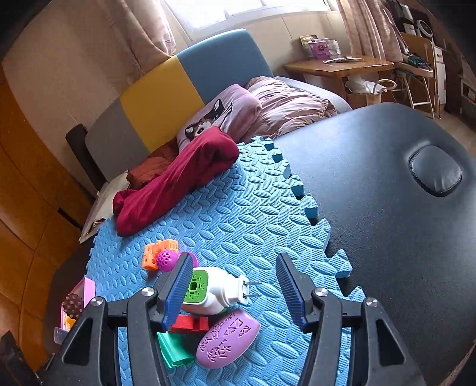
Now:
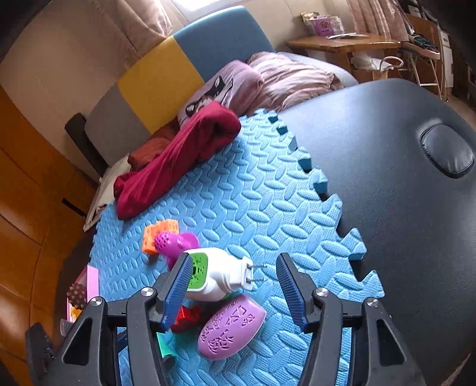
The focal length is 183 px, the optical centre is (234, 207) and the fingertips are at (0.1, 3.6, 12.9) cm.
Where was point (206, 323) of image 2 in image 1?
[205, 335]
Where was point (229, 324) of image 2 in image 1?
[227, 334]
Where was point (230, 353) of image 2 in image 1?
[227, 361]
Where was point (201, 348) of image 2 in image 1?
[200, 357]
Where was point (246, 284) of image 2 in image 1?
[243, 299]
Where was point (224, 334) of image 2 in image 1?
[222, 344]
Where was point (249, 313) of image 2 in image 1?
[245, 325]
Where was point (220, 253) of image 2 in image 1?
[219, 271]
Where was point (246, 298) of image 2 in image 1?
[242, 312]
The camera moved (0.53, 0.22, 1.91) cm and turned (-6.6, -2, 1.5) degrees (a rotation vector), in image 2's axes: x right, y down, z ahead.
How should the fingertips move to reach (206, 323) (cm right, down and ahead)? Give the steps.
Same point in image 1: (205, 335)
Lens distortion: too large to triangulate
Depth: about 14.3 cm
Right of the camera: about -2.6 cm
Down from the camera: about 10.8 cm
Offset = (right, down, depth) - fingertips = (-2.6, 10.8, 14.3) - (0.1, 3.6, 12.9) = (-2.7, 7.2, 1.4) cm
If I closed now, would that point be between the fingertips? no
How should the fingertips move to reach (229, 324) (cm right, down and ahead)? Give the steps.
Same point in image 1: (227, 334)
Lens distortion: too large to triangulate
Depth: about 12.8 cm
Right of the camera: about -0.4 cm
Down from the camera: about 9.6 cm
Offset = (right, down, depth) - fingertips = (-0.4, 9.6, 12.8) - (0.1, 3.6, 12.9) = (-0.5, 6.0, -0.1) cm
If I closed now, would that point be between the fingertips? no
